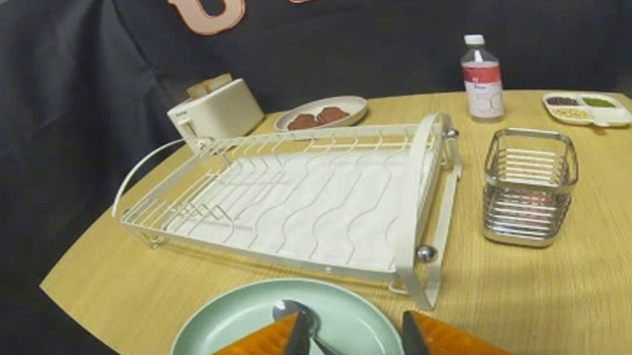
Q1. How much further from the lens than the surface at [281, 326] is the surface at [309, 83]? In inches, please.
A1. 28.9 inches

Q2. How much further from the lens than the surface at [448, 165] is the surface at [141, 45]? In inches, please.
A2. 24.9 inches

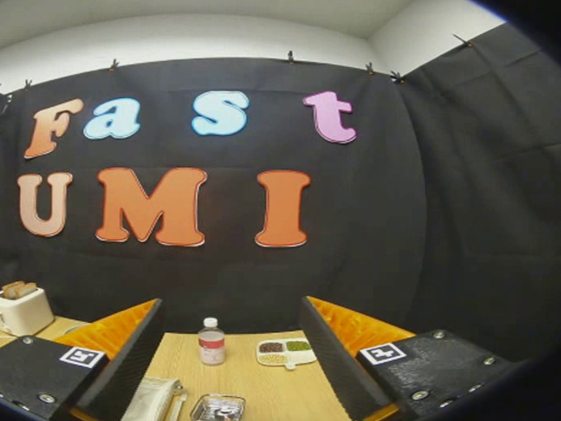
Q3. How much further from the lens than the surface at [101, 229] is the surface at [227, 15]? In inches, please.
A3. 14.5 inches

